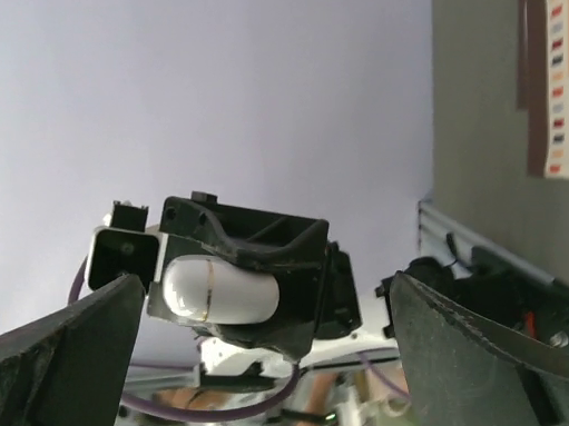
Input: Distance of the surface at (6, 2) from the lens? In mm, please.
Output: 652 mm
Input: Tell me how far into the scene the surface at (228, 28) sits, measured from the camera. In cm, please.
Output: 68.4 cm
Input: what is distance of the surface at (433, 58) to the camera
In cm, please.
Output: 66.7 cm
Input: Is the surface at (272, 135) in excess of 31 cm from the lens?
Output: Yes
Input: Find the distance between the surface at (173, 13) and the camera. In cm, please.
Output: 67.3 cm
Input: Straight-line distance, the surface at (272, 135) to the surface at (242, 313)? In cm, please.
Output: 59.2 cm
